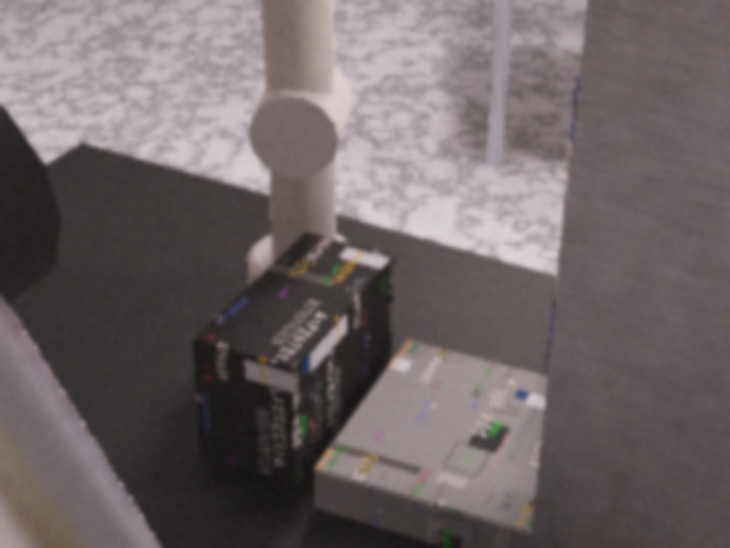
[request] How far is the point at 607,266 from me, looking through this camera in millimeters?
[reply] 324 mm
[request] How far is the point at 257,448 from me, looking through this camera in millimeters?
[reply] 717 mm
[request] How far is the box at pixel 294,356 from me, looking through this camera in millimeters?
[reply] 685 mm
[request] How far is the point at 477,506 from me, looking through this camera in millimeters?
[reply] 666 mm
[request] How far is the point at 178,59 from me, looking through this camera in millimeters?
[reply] 2771 mm
